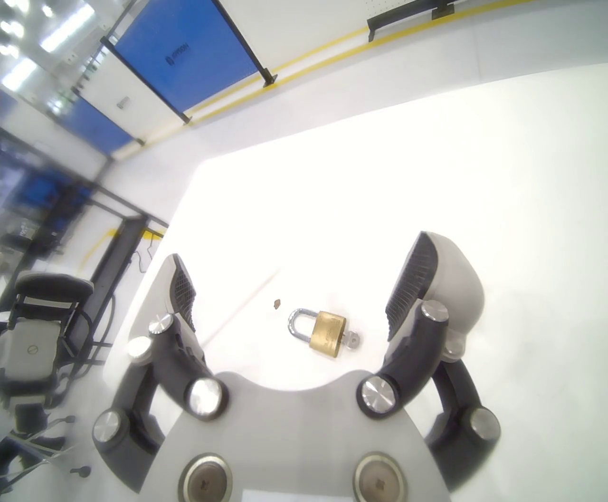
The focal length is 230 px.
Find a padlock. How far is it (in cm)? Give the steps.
Location: (328, 335)
Edges: (317, 350), (330, 312)
Size in pixels = √((330 - 317)² + (350 - 312)²) = 40 px
True size ≈ 4.5 cm
Distance = focal length · true size / size in pixels = 230 · 4.5 / 40 = 25.9 cm
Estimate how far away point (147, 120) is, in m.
3.155
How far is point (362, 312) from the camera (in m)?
0.259
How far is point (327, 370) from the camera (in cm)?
25.2
